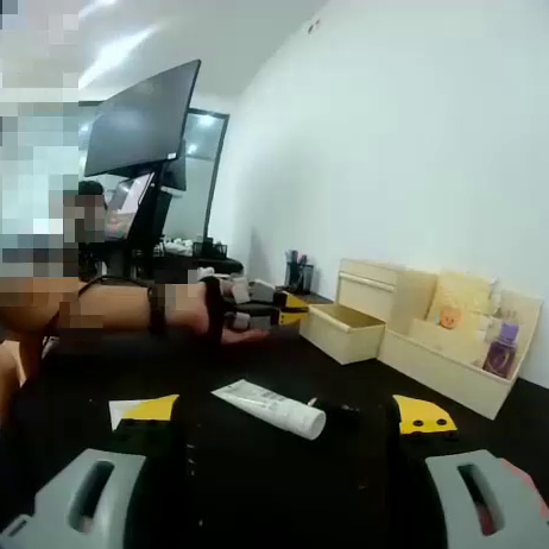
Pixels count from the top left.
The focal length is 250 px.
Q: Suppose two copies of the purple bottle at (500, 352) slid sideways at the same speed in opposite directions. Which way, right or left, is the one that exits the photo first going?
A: right
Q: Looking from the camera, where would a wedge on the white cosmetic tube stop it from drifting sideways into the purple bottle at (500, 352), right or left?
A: right
